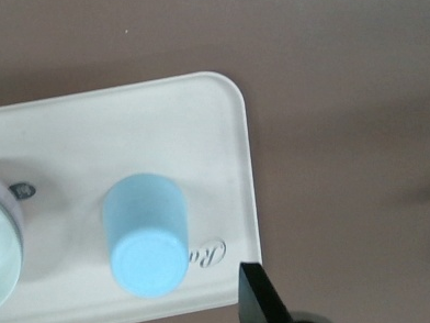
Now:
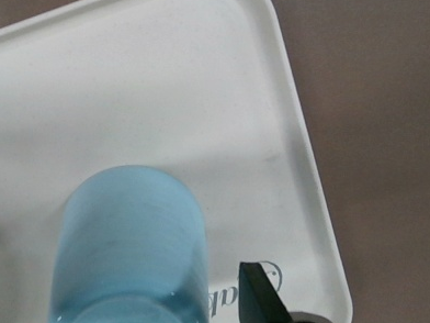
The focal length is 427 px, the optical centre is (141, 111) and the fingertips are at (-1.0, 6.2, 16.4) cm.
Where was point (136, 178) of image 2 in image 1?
[154, 181]
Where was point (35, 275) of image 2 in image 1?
[83, 228]
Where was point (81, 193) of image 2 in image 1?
[121, 186]
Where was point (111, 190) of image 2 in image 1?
[140, 186]
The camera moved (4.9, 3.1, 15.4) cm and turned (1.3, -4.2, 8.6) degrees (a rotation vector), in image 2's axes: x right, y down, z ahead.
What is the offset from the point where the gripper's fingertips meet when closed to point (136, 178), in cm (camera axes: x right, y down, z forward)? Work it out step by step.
Match in image 1: (154, 181)
Lens distortion: small
With the camera's turn undone = (154, 181) rotated by (-1.3, 4.2, -8.6) degrees = (197, 186)
Disparity in x = 197 - 136 = 61 px
Pixels from centre = 197 - 141 = 56 px
Depth = (focal length · move right - pixels from centre · move ahead) / disparity = (427 · 4.9 - 56 · 15.4) / 61 = (2092.3 - 862.4) / 61 = 1229.9 / 61 = 20.2 cm
Right of the camera = (x - centre x) · depth / focal length = (136 - 141) · 20.2 / 427 = -0.2 cm
Down from the camera = (y - centre y) · depth / focal length = (178 - 111) · 20.2 / 427 = 3.2 cm
Offset = (right, down, depth) - fingertips = (-0.2, 3.2, 20.2) - (-1.0, 6.2, 16.4) = (0.8, -3.0, 3.8) cm
Between the fingers? no
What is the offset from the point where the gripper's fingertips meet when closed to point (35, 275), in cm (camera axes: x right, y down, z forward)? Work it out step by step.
Match in image 1: (83, 228)
Lens distortion: small
With the camera's turn undone = (83, 228) rotated by (-1.3, 4.2, -8.6) degrees = (133, 243)
Disparity in x = 133 - 35 = 98 px
Pixels from centre = 133 - 141 = -8 px
Depth = (focal length · move right - pixels from centre · move ahead) / disparity = (427 · 4.9 - (-8) · 15.4) / 98 = (2092.3 - (-123.2)) / 98 = 2215.5 / 98 = 22.6 cm
Right of the camera = (x - centre x) · depth / focal length = (35 - 141) · 22.6 / 427 = -5.6 cm
Down from the camera = (y - centre y) · depth / focal length = (275 - 111) · 22.6 / 427 = 8.7 cm
Offset = (right, down, depth) - fingertips = (-5.6, 8.7, 22.6) - (-1.0, 6.2, 16.4) = (-4.6, 2.5, 6.2) cm
Between the fingers? no
